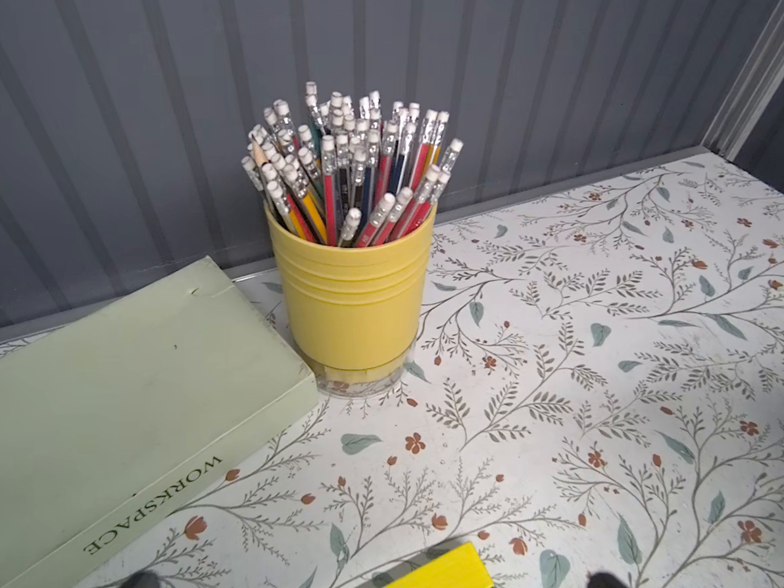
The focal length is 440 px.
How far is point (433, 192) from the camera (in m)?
0.26
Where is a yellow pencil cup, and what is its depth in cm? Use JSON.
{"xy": [351, 290], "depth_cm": 28.3}
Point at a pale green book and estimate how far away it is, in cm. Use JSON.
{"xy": [31, 465], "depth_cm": 29.8}
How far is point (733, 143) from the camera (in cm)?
68.0
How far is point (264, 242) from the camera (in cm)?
51.7
